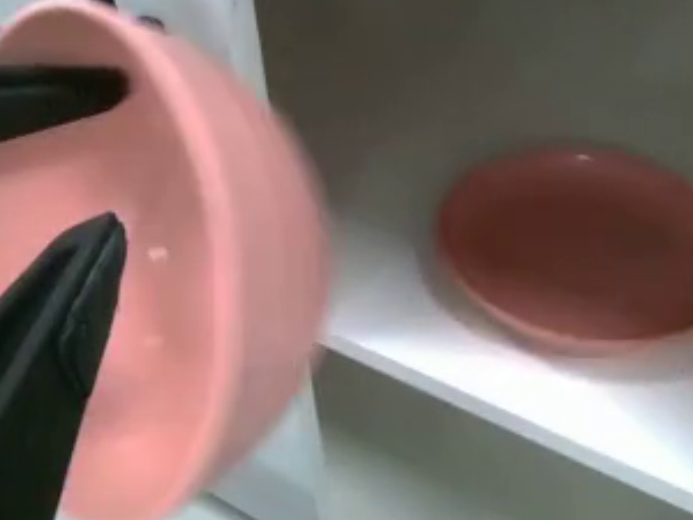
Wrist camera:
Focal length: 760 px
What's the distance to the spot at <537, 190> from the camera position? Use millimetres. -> 422 mm
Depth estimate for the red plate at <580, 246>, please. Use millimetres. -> 395 mm
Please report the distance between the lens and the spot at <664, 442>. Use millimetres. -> 336 mm
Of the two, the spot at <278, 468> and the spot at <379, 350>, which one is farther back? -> the spot at <278, 468>
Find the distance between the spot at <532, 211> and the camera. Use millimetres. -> 413 mm
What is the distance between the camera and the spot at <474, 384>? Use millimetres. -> 371 mm
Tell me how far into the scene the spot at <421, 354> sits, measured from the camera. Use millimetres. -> 385 mm
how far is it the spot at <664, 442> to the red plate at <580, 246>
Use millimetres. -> 109 mm
